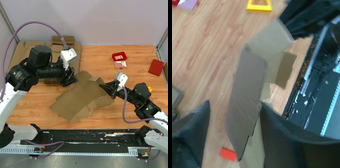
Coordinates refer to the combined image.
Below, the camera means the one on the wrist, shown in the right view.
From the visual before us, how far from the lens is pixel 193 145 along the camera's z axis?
0.088 m

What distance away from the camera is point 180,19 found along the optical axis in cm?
54.0

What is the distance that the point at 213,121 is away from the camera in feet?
1.585

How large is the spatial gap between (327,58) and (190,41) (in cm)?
50.1

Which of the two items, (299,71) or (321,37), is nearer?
(299,71)

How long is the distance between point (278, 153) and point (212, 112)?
0.433 metres

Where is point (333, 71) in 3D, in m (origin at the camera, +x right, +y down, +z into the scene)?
(0.274, -0.044, 0.576)

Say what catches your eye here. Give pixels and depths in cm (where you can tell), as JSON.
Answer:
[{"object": "cardboard panel", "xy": [245, 98]}, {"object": "small red chip", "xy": [227, 154], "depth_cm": 45.8}]

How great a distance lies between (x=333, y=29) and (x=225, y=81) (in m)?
0.379

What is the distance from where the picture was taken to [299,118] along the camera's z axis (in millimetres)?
526

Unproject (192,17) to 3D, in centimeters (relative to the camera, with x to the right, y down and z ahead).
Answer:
(-24.2, -25.4, 54.9)

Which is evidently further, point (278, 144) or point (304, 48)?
point (304, 48)

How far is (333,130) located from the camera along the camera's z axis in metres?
0.534

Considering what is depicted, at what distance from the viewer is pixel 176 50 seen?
20.20 inches

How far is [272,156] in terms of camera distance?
10.2 centimetres

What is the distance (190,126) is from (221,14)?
22.68 inches

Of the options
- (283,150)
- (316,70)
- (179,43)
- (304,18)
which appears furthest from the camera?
(316,70)

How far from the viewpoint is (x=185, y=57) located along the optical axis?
1.683ft
